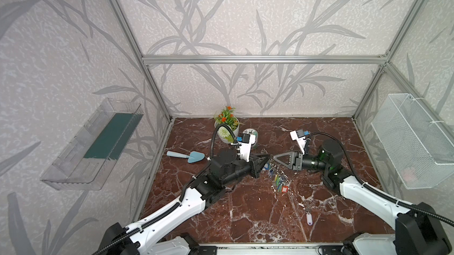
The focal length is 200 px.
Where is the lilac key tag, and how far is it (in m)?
(309, 218), 0.849 m
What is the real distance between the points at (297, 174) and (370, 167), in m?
0.39
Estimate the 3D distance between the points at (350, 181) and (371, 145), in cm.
68.8
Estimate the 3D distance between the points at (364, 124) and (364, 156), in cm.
25.5
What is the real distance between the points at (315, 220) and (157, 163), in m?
0.83
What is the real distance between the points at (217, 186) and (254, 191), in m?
0.39
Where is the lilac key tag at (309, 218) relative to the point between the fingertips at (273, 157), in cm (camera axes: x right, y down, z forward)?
16.7, 27.8, 12.5
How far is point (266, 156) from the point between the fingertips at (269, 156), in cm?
1.8
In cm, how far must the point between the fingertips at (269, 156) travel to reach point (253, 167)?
10.8
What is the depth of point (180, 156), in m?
1.04
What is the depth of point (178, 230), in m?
0.81
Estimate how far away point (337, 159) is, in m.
0.61
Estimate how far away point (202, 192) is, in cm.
53.9
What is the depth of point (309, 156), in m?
0.69
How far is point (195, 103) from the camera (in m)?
1.22
